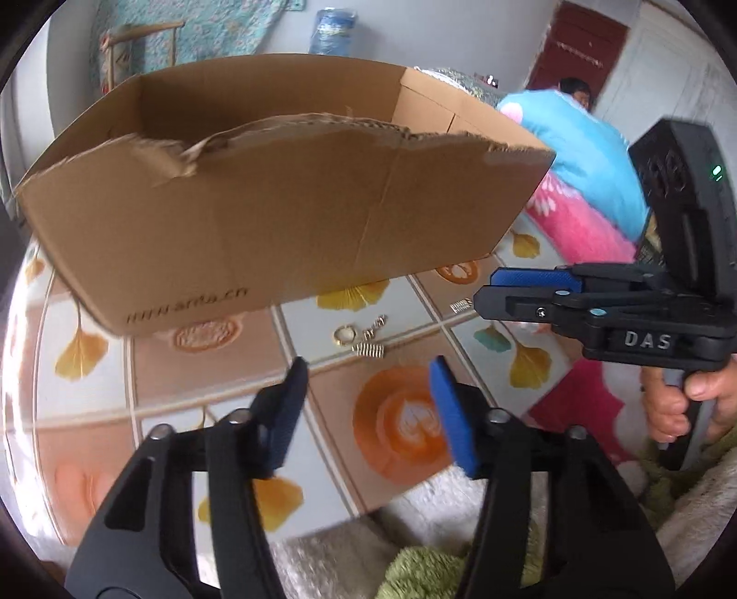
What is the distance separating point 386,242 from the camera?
0.519 ft

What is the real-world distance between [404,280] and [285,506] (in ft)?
0.523

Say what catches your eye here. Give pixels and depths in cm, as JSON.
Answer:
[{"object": "torn cardboard box", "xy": [276, 194], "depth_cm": 9.9}, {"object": "person", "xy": [575, 92], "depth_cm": 113.7}]

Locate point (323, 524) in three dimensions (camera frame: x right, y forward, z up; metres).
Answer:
(-0.022, 0.098, -0.106)

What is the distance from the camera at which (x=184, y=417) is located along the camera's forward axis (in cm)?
11.1

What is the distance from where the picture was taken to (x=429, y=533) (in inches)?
5.47

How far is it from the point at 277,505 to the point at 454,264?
8.09 inches

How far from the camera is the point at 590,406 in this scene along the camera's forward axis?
0.173 meters

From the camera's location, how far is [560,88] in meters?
1.224

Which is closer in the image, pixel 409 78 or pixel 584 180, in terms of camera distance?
pixel 409 78

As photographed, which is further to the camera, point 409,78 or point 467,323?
point 409,78

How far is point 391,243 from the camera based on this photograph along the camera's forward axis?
0.161 m

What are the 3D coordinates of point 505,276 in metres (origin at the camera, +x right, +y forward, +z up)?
(0.081, 0.159, 0.011)

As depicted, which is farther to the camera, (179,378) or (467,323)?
(467,323)

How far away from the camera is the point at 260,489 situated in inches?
4.00

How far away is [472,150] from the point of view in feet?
0.395

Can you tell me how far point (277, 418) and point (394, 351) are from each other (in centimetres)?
9.6

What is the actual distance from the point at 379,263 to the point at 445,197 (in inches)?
2.23
